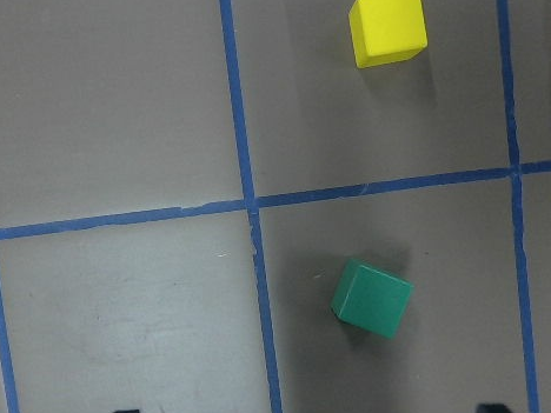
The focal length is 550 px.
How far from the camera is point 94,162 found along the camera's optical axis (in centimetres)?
48.1

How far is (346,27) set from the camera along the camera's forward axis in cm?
48.6

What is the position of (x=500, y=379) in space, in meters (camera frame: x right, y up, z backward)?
(0.210, -0.161, -0.508)

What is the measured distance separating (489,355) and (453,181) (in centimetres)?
16.5

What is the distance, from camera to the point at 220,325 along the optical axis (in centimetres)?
49.3

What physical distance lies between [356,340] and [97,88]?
1.061ft

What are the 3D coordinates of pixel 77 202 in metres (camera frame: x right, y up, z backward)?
(-0.176, 0.003, -0.481)

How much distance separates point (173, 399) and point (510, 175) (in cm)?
36.8

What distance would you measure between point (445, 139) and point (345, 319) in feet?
0.610

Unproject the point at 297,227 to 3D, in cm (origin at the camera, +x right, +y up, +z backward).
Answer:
(2.0, -1.9, -49.2)

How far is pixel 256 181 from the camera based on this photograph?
489mm

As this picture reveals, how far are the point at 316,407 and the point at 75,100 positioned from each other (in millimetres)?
351

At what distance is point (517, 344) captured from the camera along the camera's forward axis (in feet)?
1.665

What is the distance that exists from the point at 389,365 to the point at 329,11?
32.3 cm

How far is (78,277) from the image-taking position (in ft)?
1.589

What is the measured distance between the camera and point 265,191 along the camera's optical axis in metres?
0.489

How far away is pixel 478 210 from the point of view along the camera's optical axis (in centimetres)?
50.0

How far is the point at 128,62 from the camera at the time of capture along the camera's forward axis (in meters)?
0.478
